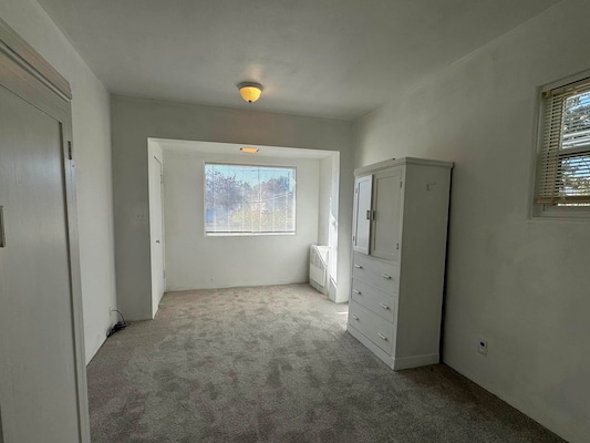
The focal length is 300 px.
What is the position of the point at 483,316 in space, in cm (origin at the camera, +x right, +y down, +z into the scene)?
(147, 75, 235)

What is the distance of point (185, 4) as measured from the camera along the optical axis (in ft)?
6.17

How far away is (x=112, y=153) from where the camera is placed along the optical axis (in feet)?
10.8

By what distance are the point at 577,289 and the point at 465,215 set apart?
2.96 feet

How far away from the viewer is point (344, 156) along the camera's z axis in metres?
4.23

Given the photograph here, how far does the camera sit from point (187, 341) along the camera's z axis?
2959 millimetres

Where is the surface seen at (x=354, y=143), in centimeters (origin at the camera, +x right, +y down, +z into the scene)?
(82, -108, 421)

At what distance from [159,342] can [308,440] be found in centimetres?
187

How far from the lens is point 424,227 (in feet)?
8.54

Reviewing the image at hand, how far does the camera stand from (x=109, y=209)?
314 centimetres

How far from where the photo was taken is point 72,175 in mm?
1081

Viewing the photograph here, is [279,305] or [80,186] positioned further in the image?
[279,305]

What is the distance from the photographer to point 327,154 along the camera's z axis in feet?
15.8

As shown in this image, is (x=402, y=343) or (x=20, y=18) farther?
(x=402, y=343)

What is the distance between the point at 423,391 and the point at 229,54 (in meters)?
3.08

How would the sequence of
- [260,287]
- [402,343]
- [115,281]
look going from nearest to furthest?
[402,343]
[115,281]
[260,287]

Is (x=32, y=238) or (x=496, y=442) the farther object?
(x=496, y=442)

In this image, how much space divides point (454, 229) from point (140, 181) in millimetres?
3332

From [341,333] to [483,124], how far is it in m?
2.38

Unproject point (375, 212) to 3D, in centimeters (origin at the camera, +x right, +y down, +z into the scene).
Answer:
(78, -9, 291)

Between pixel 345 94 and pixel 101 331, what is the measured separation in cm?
352

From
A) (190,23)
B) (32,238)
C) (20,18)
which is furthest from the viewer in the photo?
(190,23)

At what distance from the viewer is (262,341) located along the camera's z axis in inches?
118
